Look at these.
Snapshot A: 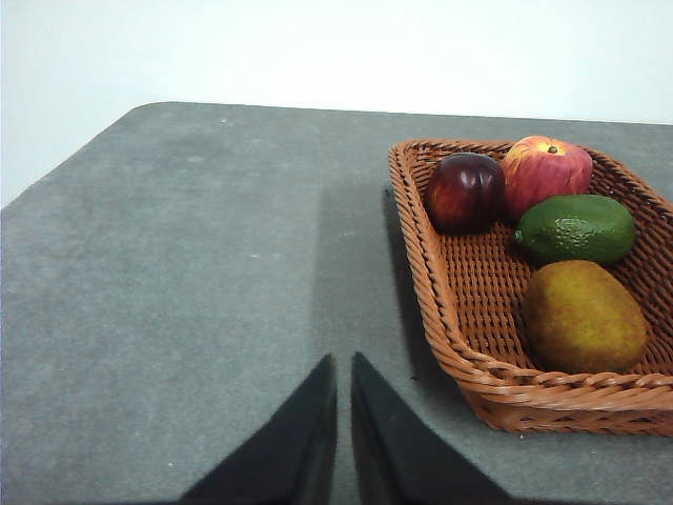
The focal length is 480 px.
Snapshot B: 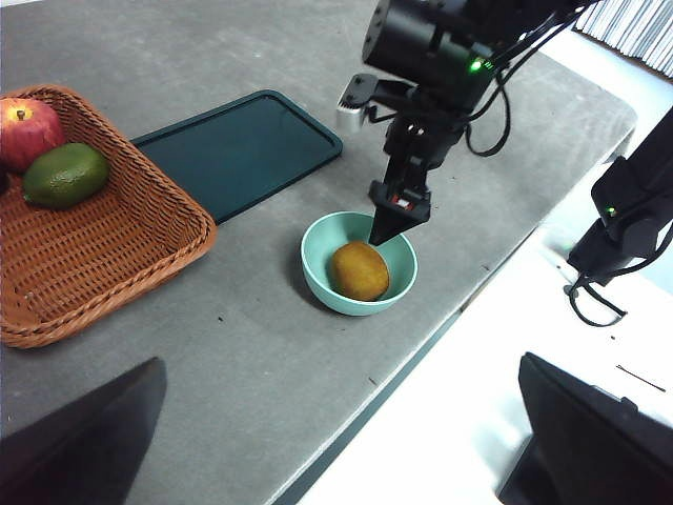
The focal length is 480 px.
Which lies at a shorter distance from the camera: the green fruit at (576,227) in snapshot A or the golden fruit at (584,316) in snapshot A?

The golden fruit

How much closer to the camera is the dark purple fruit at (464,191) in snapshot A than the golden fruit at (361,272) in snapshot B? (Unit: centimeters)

11.8 centimetres

